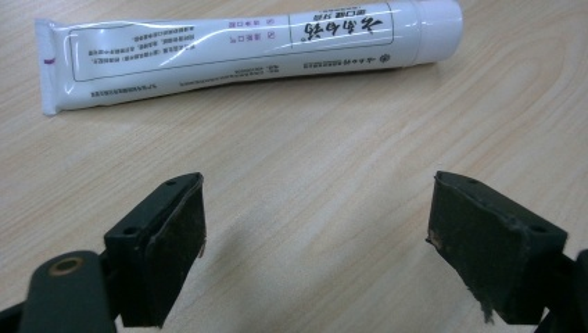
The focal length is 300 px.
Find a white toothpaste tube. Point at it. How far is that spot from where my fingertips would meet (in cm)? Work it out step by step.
Where the fingertips would meet: at (319, 186), depth ≈ 11.4 cm
White toothpaste tube: at (111, 63), depth ≈ 14.0 cm
Forward = object depth − fingertip depth = 14.0 − 11.4 = 2.6 cm
Right of the fingertips ≈ -9.5 cm
Down from the fingertips ≈ -5.6 cm
Distance = √(forward² + right² + down²) = √(2.6² + (-9.5)² + (-5.6)²) = 11.3 cm
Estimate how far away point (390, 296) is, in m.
0.105
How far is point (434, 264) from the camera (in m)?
0.110
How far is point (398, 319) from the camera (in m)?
0.101
